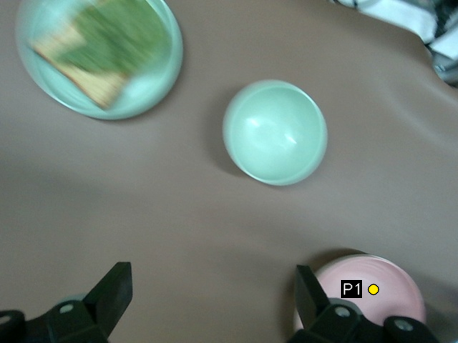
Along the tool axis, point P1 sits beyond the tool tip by 9.9 inches.
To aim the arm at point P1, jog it 9.0 inches right and 5.5 inches down.
